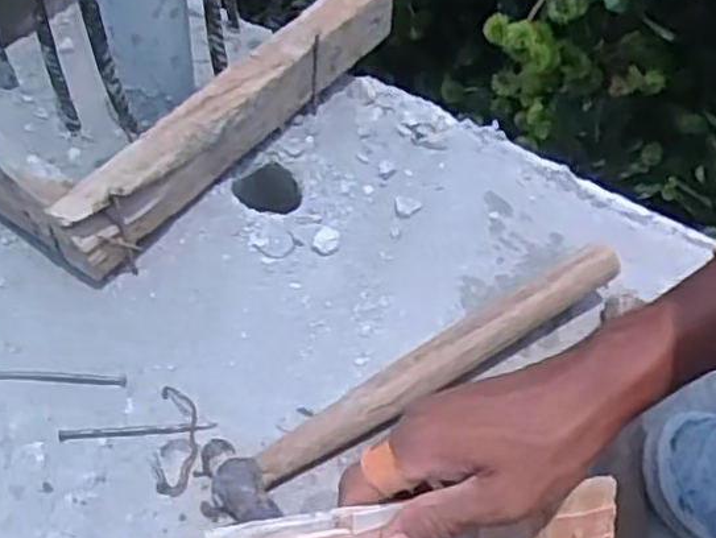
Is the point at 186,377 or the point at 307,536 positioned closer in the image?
the point at 307,536

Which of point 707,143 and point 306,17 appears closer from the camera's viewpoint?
point 306,17

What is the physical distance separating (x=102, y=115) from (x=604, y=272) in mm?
444

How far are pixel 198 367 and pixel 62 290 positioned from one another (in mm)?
130

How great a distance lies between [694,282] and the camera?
1.402ft

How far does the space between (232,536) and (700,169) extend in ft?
3.582

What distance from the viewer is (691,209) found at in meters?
1.307

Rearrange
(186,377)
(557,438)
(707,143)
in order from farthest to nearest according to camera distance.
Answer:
(707,143) > (186,377) > (557,438)

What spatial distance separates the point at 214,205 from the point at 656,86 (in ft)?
3.211

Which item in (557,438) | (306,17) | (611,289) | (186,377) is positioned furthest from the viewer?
(306,17)

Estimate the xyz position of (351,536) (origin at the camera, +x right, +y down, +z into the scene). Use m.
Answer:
(-0.003, 0.132, 0.422)

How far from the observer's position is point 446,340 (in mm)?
601

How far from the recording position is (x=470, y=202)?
738 mm

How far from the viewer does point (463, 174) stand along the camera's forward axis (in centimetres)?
75.8

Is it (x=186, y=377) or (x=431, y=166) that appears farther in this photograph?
(x=431, y=166)

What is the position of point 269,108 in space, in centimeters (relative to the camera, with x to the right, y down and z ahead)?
(-7.3, -13.2, 72.4)

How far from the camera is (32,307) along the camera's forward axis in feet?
2.100

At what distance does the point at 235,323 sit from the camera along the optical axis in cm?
64.8

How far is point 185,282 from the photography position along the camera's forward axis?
0.669 meters

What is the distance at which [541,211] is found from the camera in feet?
2.408

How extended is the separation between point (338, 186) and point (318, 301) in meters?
0.118

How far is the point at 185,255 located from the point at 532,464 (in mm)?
373

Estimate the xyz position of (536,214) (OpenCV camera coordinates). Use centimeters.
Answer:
(14.8, -4.5, 73.4)
